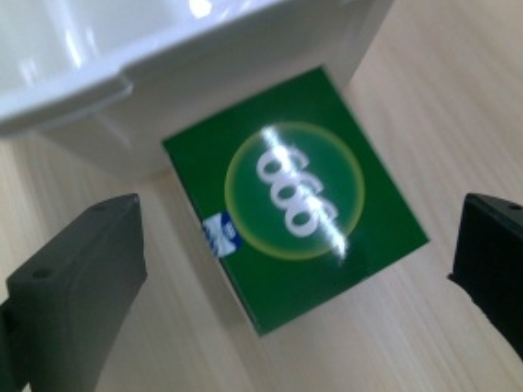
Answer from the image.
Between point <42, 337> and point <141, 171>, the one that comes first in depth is point <42, 337>.
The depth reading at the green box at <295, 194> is 0.150 meters.
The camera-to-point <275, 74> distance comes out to 0.158 meters.
